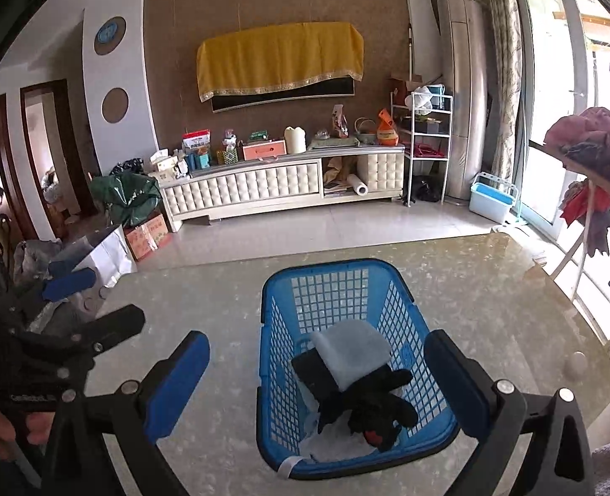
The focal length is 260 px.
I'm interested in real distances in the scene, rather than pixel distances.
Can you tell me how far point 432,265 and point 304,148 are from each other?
126.7 centimetres

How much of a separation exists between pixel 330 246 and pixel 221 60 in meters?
1.502

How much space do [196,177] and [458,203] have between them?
194.6 centimetres

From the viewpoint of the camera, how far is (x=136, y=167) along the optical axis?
1572 mm

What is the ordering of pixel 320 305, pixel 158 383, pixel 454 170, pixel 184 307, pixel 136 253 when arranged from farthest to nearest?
1. pixel 454 170
2. pixel 136 253
3. pixel 184 307
4. pixel 320 305
5. pixel 158 383

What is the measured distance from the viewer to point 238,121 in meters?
1.681

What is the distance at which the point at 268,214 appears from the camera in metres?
1.794

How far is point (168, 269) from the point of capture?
628 millimetres

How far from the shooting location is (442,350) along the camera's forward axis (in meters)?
0.084

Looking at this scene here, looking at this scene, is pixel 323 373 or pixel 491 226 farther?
pixel 491 226

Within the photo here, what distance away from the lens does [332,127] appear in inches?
66.37

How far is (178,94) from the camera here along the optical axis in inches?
59.32

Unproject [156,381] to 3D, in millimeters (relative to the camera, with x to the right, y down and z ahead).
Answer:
(-50, 44, 66)

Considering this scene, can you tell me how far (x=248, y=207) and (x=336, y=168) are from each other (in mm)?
713

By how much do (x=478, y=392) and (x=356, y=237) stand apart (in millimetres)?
1433

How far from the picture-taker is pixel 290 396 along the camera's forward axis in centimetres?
27.9

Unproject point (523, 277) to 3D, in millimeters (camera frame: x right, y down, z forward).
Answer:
(542, 66, 459)

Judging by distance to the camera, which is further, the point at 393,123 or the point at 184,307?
the point at 393,123

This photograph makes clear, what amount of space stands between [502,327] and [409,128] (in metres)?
1.525

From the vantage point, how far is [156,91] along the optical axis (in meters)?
1.460

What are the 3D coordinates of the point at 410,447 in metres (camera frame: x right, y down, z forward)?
(0.080, 0.154, 0.140)

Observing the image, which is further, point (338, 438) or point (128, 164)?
point (128, 164)

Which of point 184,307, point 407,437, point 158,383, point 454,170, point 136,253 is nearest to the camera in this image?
point 158,383
